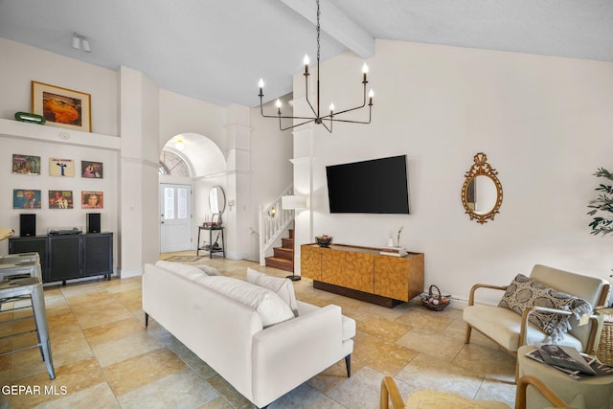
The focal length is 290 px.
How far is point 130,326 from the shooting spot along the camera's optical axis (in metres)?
3.22

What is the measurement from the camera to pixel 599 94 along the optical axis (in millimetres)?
2914

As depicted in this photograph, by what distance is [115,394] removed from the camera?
207 cm

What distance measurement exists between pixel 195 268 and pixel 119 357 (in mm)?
997

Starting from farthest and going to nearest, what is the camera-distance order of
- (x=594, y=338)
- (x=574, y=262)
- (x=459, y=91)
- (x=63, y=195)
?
1. (x=63, y=195)
2. (x=459, y=91)
3. (x=574, y=262)
4. (x=594, y=338)

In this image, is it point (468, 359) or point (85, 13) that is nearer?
point (468, 359)

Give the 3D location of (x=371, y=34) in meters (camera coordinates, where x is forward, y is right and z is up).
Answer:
(4.43, 0.99, 2.58)

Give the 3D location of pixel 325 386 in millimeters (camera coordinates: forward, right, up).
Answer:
(2160, 139, -1352)

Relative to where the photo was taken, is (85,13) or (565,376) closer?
(565,376)

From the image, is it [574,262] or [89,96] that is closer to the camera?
[574,262]

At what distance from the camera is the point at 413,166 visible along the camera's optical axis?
4168 mm

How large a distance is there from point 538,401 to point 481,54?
12.0 ft

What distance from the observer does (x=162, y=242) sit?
26.8 ft

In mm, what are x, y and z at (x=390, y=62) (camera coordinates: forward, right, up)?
(4395, 1266, 2142)

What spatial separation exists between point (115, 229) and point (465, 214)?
19.5ft

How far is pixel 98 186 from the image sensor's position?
539cm

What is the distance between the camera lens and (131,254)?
548cm

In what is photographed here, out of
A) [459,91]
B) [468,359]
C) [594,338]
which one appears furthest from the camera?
[459,91]

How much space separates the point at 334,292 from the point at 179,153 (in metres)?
6.32

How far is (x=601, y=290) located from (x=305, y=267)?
3481mm

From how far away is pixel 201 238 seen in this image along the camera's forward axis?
8.55 metres

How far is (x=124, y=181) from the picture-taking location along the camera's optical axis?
17.7 feet

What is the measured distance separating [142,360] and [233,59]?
15.6ft
